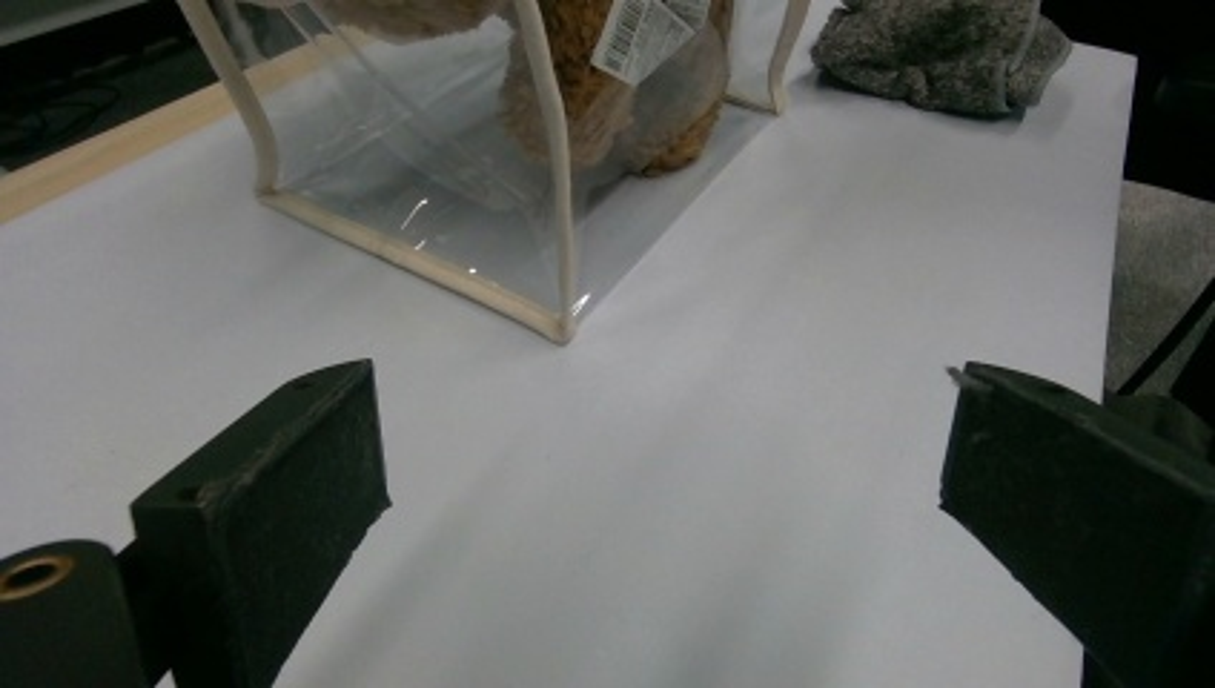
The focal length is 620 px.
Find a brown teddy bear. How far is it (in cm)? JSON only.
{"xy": [574, 87], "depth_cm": 27.1}
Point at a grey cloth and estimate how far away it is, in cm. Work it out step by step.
Location: (935, 47)
Edge pixels: (812, 60), (1064, 60)
Size in pixels = 1064 − 812 = 252 px
Actual size ≈ 15.6 cm
Depth = focal length × actual size ÷ size in pixels = 620 × 15.6 ÷ 252 = 38.4 cm
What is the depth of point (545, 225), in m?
0.325
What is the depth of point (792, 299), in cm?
29.2
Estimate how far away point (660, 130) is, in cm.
34.0
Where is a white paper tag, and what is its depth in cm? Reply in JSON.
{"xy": [640, 32], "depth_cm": 26.7}
